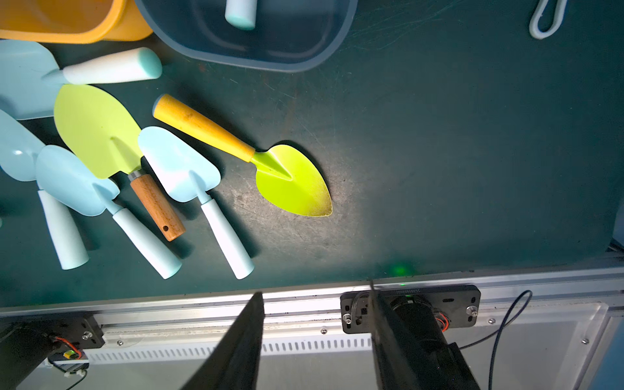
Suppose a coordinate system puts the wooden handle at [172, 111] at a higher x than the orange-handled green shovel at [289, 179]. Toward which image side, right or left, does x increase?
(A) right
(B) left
(B) left
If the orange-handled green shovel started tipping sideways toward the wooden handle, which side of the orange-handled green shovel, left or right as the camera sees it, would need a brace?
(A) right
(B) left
(B) left
